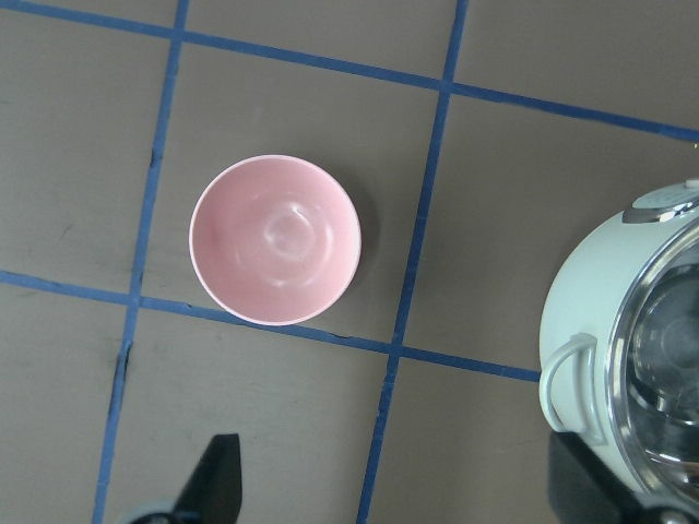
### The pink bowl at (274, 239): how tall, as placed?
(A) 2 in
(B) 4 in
A

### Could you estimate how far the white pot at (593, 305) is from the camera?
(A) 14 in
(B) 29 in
A

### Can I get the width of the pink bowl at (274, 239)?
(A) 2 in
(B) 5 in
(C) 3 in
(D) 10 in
B

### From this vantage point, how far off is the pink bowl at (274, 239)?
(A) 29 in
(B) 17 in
B

